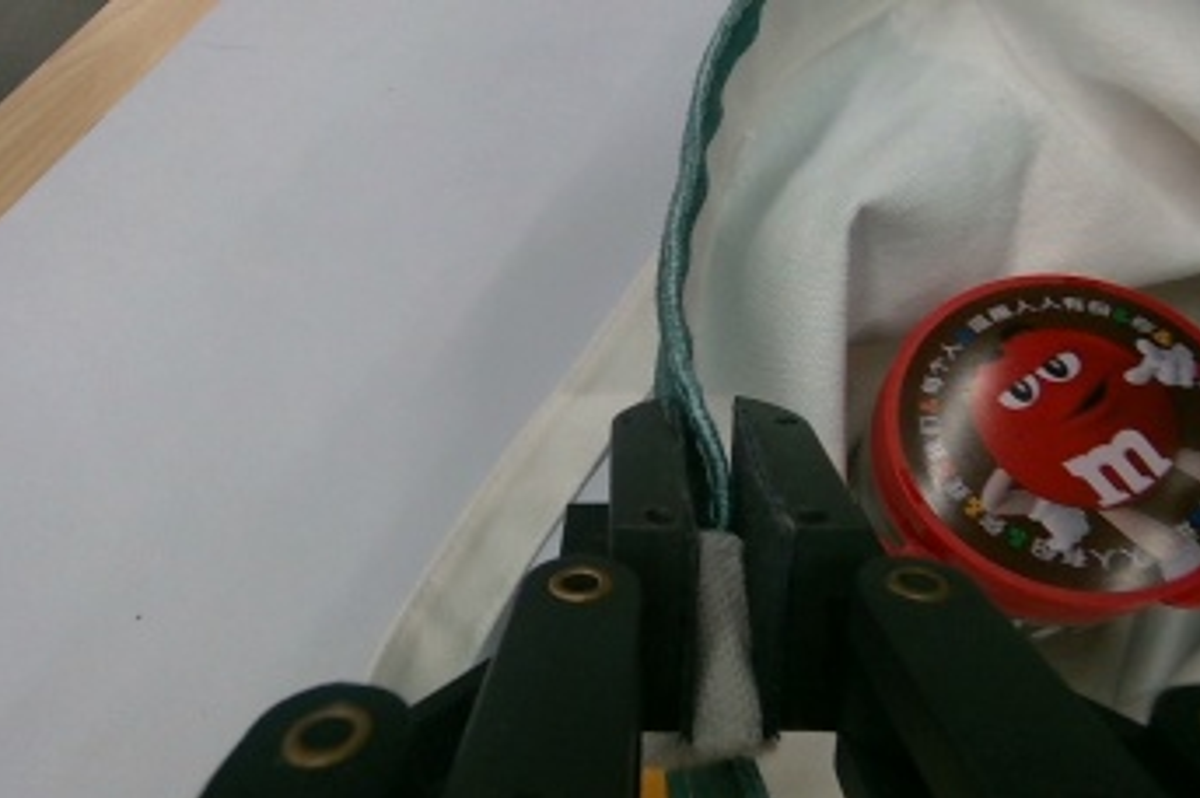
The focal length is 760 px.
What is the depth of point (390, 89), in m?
0.300
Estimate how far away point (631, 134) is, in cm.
27.1
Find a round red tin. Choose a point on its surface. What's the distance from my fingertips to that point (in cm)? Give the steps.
Where the fingertips would meet: pixel (691, 471), depth: about 11.4 cm
Round red tin: pixel (1072, 460), depth: about 13.0 cm
Forward = object depth - fingertip depth = 13.0 - 11.4 = 1.6 cm
Right of the fingertips: about 6.7 cm
Down from the fingertips: about -0.1 cm
Distance = sqrt(forward^2 + right^2 + down^2) = sqrt(1.6^2 + 6.7^2 + (-0.1)^2) = 6.9 cm
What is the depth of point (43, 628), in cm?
22.8
